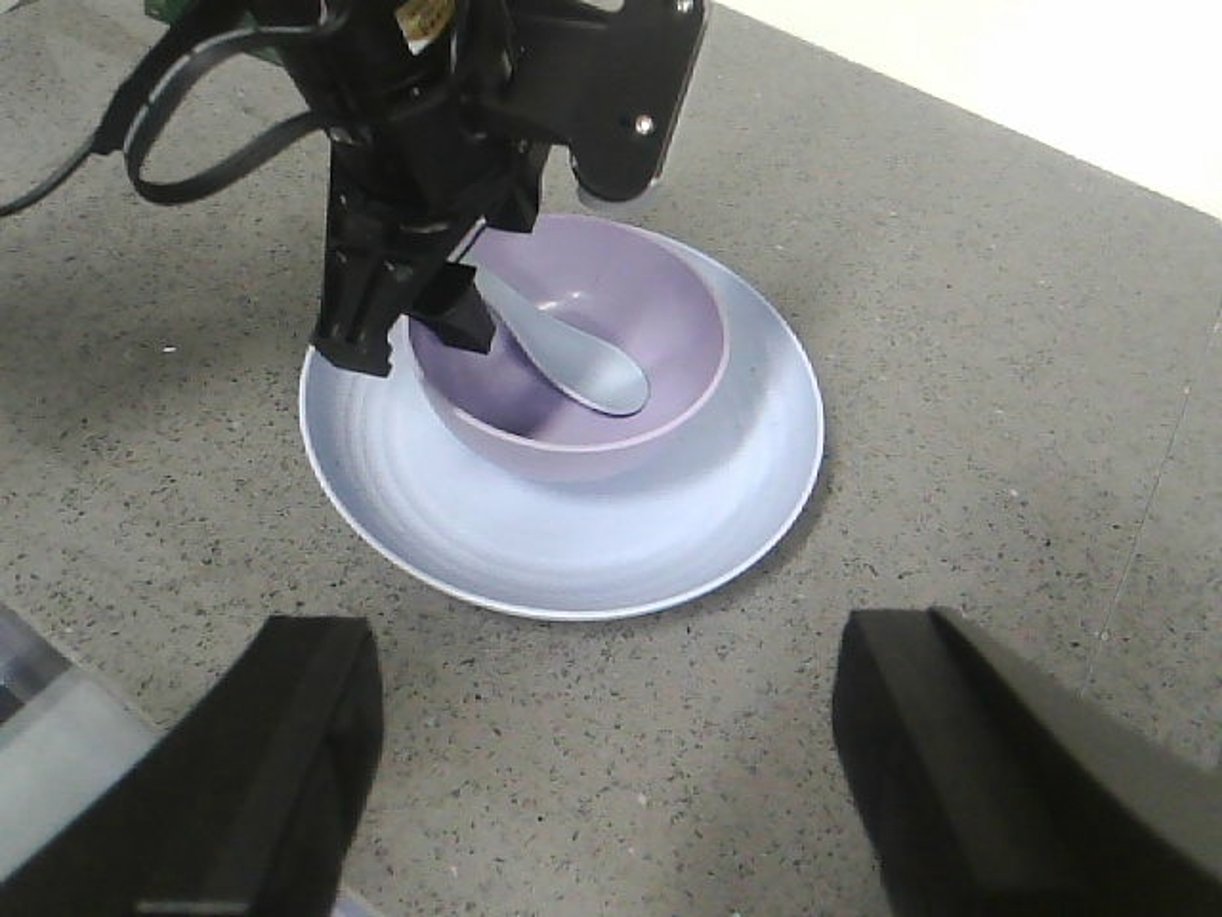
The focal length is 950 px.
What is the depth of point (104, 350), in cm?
43.4
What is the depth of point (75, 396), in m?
0.416
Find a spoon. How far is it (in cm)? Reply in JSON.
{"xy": [583, 363], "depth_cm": 43.2}
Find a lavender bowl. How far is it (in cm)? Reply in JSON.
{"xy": [587, 268], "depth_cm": 44.7}
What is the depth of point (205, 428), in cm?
41.2
